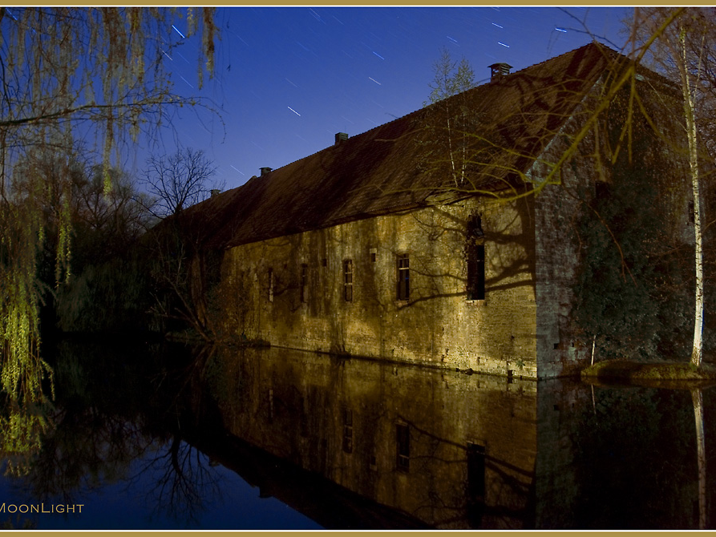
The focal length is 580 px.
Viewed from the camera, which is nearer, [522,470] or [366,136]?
[522,470]

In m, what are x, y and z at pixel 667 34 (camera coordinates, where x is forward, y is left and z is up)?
(5.91, -3.13, 2.37)

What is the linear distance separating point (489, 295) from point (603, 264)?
8.87ft

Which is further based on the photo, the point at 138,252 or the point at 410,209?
the point at 138,252

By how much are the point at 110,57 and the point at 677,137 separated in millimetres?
13472

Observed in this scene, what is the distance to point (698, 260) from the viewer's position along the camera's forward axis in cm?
1252

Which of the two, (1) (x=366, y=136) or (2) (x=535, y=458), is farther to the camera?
(1) (x=366, y=136)

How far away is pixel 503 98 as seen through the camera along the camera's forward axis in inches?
647

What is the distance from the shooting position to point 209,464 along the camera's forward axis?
667 centimetres

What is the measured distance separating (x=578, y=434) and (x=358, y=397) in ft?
13.5

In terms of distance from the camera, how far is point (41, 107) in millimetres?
5688

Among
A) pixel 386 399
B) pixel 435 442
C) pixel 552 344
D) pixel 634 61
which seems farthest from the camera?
pixel 552 344

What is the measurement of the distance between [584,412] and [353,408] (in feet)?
11.8

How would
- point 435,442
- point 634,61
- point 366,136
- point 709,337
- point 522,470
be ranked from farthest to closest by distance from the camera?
point 366,136
point 709,337
point 435,442
point 522,470
point 634,61

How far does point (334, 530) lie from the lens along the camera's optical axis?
441cm

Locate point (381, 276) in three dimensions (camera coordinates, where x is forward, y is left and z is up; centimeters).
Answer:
(1694, -68, -22)

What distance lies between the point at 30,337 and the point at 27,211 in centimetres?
152

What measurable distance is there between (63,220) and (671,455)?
23.4 feet

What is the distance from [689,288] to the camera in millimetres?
14701

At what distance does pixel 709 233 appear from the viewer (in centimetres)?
1539

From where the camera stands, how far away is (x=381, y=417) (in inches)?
342

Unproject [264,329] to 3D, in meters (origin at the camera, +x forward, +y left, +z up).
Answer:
(23.40, 3.77, -2.47)

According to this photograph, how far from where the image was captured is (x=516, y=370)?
12741 mm
